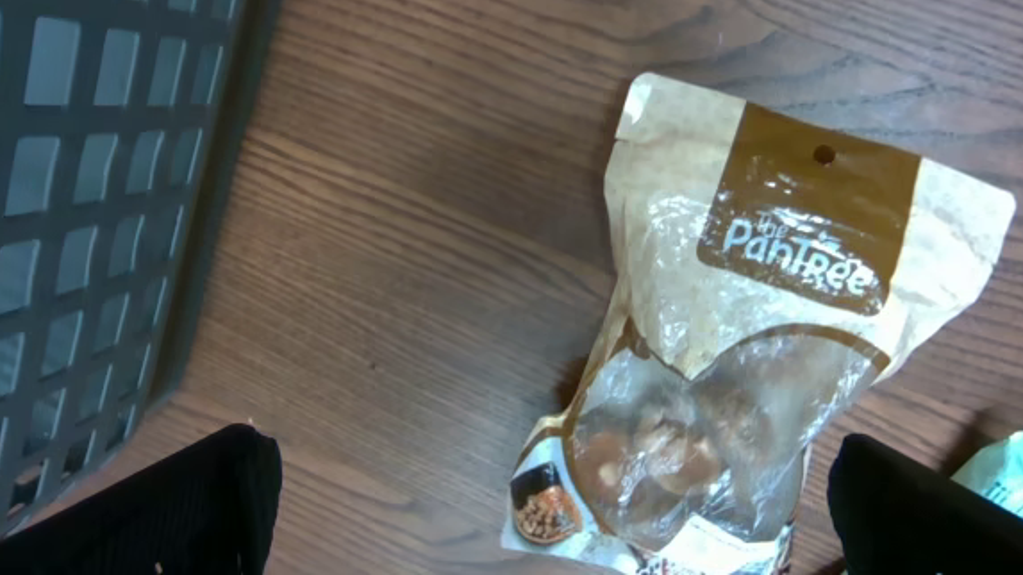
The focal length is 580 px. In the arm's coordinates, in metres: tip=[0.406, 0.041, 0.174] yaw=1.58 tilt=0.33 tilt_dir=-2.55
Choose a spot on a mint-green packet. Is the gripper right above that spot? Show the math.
Mint-green packet: pixel (1004, 474)
Going straight down, the gripper lands at: (616, 272)
Gap right in the picture ≈ 0.155 m
Gap up in the picture ≈ -0.071 m
Picture right, in the arm's axes = (cos(yaw), sin(yaw)) = (cos(1.58), sin(1.58)) = (-0.009, 1.000)
Picture up, in the arm's axes = (-sin(yaw), cos(yaw)) = (-1.000, -0.009)
Move = gap right × picture right + gap up × picture up = 0.155 × (-0.009, 1.000) + (-0.071) × (-1.000, -0.009) = (0.070, 0.156) m
New position = tip + move = (0.406, 0.041) + (0.070, 0.156) = (0.476, 0.197) m
Length of the move = √(0.070² + 0.156²) = 0.171 m
Lined up (within 0.02 m)? 0.171 ≥ 0.02, so no
